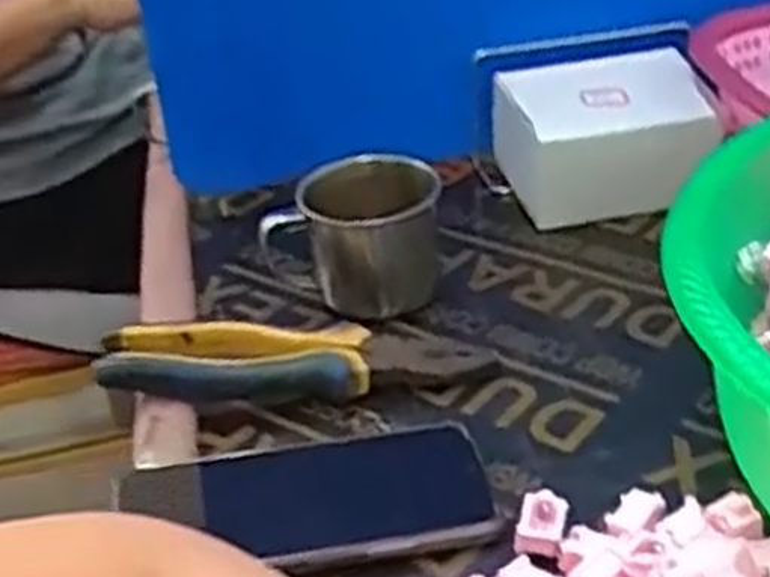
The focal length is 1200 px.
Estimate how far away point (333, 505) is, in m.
0.522
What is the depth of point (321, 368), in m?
0.593
